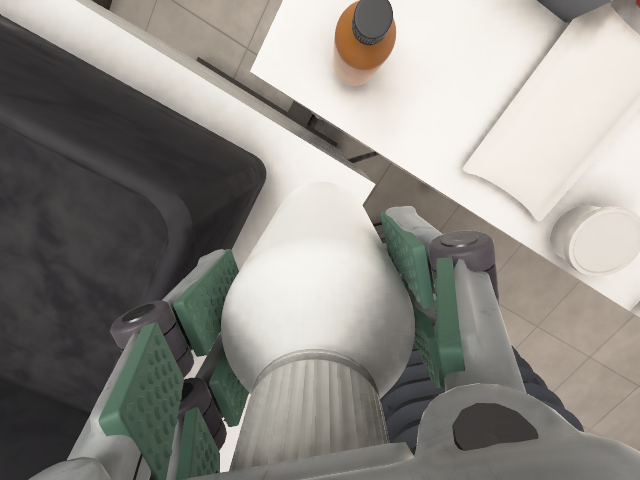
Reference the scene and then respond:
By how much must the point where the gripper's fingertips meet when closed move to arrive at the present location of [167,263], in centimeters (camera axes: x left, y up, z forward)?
(8.7, 1.0, 5.5)

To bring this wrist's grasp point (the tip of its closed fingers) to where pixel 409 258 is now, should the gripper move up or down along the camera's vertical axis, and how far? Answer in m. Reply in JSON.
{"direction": "up", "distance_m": 0.018}

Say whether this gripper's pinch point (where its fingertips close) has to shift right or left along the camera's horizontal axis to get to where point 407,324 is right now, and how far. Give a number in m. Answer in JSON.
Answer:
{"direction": "right", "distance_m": 0.027}

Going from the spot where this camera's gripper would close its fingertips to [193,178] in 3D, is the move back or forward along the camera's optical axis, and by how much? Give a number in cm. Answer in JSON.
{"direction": "forward", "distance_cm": 7.9}

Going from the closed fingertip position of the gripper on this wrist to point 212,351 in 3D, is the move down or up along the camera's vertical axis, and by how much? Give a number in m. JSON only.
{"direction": "down", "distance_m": 0.019}

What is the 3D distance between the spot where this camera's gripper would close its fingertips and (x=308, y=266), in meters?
0.041

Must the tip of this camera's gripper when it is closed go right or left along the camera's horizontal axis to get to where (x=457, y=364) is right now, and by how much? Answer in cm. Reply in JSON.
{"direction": "right", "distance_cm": 2.2}

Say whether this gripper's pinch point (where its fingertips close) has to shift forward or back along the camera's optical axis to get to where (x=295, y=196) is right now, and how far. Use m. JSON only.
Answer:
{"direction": "forward", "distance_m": 0.055}

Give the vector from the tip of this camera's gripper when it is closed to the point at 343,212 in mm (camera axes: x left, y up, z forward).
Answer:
(-11, 36, 11)

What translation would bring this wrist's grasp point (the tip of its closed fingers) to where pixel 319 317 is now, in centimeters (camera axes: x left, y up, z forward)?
(-0.1, 0.4, -4.6)

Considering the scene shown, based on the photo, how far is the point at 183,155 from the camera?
0.239 meters

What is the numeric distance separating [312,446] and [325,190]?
0.145 m

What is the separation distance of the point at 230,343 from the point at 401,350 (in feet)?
0.168

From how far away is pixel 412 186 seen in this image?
1.260 metres

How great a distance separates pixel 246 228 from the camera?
0.436 metres

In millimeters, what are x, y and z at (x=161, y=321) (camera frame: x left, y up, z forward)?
(44, -23, 88)

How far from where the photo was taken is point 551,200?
1.322ft

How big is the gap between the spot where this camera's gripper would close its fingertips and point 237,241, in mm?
337

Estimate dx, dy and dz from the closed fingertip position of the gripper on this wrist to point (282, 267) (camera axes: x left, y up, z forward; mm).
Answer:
(10, 16, -36)

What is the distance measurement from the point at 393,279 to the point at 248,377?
50 millimetres
